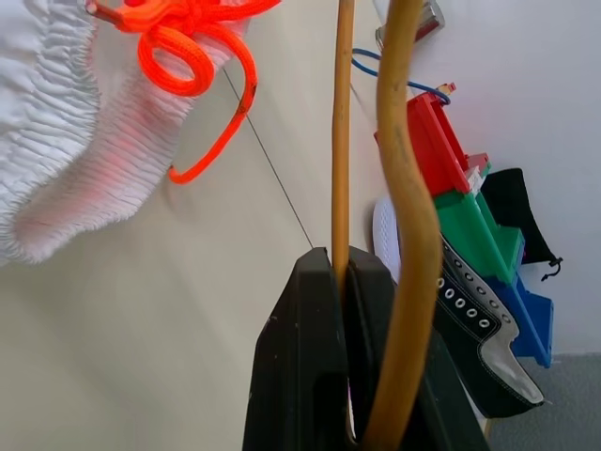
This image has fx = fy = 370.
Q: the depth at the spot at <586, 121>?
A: 502 mm
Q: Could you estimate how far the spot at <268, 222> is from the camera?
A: 277 mm
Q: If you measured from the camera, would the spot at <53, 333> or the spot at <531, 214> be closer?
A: the spot at <53, 333>
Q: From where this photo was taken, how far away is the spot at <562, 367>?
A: 610 mm
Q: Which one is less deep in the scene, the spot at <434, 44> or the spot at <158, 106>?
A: the spot at <158, 106>
